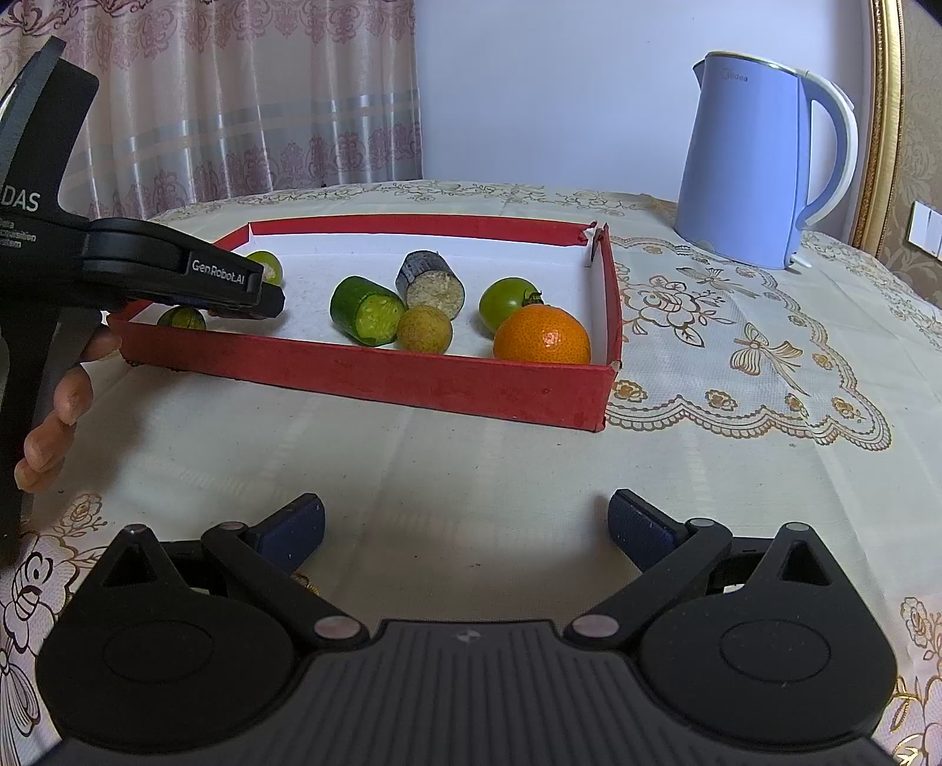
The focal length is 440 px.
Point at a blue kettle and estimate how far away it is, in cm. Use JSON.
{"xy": [743, 205], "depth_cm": 36.1}
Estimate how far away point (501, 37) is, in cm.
89.6
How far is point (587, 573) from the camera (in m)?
0.14
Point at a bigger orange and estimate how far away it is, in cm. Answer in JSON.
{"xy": [537, 330], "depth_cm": 18.2}
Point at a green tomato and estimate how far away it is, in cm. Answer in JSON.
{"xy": [505, 296], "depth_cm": 23.2}
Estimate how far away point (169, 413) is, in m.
0.20
